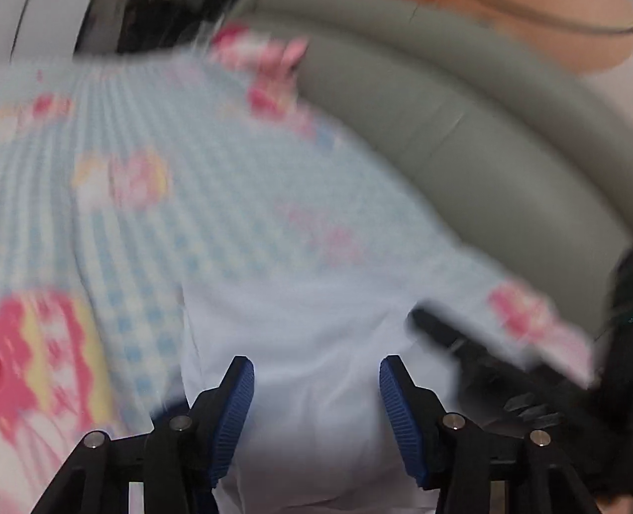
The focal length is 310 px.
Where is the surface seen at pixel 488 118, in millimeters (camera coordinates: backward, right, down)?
(-495, 338, -282)

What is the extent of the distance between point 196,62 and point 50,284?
0.614 m

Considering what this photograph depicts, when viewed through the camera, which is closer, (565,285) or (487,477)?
(487,477)

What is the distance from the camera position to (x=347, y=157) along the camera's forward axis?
0.491 m

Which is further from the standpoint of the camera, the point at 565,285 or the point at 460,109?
the point at 460,109

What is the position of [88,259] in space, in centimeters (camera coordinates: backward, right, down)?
(-23.4, -21.6, -0.3)

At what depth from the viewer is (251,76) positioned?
534 millimetres

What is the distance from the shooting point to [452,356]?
0.472 feet

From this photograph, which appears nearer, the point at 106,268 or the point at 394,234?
the point at 106,268

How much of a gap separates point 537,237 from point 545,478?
0.521 metres

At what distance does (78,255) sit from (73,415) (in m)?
0.162

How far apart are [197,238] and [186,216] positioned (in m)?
0.035

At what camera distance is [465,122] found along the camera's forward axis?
0.503m

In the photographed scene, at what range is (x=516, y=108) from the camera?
47.7cm

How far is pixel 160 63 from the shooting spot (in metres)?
0.592

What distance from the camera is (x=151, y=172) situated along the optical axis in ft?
1.116

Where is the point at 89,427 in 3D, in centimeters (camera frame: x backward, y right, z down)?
(-12.9, -14.1, 10.1)

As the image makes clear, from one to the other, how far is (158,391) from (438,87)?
2.248 ft

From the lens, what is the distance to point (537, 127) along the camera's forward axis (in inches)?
18.16

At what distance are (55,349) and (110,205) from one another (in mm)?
192

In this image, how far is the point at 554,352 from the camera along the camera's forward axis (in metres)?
0.277

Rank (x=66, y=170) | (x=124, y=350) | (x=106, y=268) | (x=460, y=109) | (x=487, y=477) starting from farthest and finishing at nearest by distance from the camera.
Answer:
(x=460, y=109), (x=66, y=170), (x=106, y=268), (x=124, y=350), (x=487, y=477)

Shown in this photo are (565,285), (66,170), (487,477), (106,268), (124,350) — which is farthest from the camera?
(565,285)
